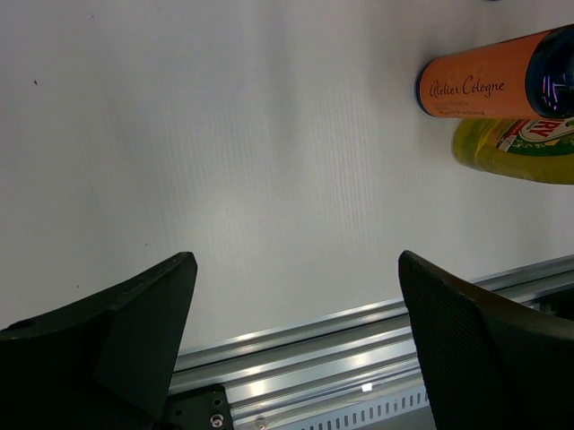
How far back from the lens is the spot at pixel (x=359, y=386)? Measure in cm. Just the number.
41.8

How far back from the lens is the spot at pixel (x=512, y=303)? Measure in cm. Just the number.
9.0

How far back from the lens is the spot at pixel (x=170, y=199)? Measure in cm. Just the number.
30.8

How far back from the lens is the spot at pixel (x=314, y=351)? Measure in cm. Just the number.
39.0

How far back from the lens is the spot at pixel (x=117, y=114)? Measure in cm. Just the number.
28.0

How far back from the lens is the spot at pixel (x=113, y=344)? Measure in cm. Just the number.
8.7

